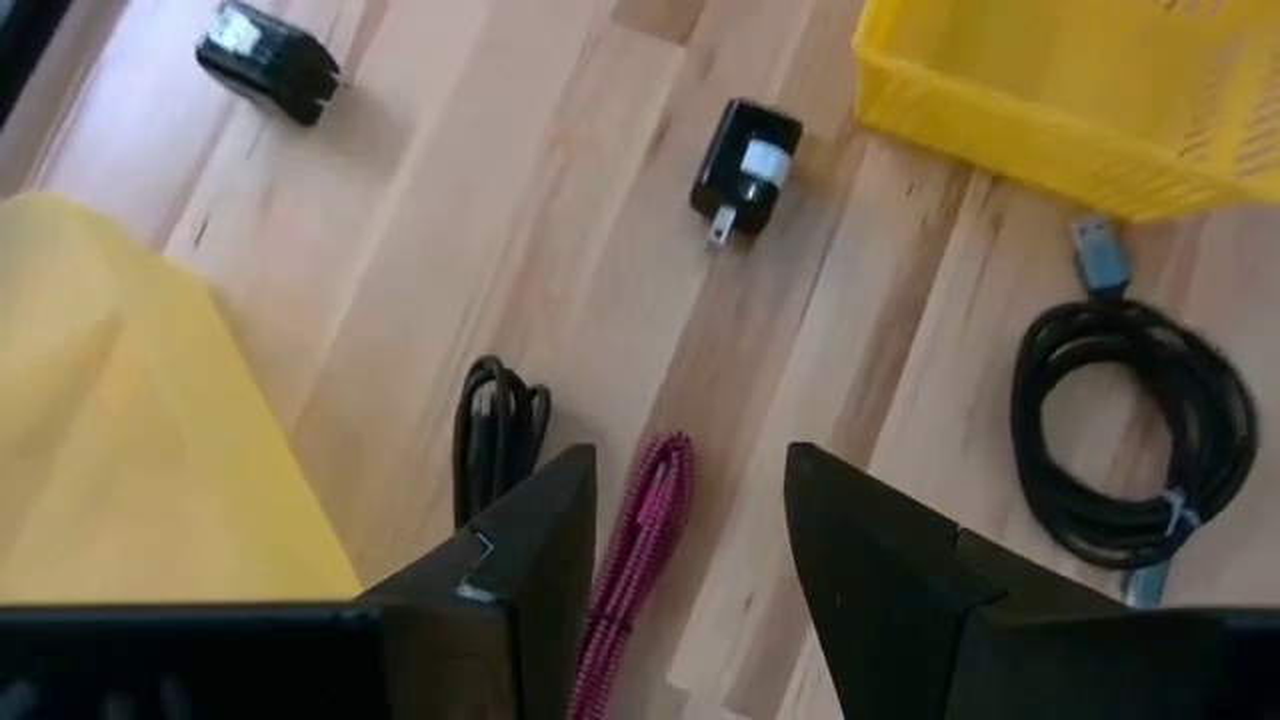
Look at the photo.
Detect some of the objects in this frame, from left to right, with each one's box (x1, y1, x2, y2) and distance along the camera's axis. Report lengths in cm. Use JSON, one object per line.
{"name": "black power adapter", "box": [196, 2, 342, 126], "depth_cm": 26.0}
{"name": "black coiled cable", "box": [452, 356, 552, 528], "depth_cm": 24.3}
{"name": "pink braided cable", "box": [570, 432, 694, 720], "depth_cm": 24.9}
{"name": "black power adapter", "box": [690, 98, 804, 250], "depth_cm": 24.5}
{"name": "yellow plastic basket", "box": [854, 0, 1280, 220], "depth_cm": 27.6}
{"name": "black coiled cable", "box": [1010, 298, 1258, 570], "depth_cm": 24.6}

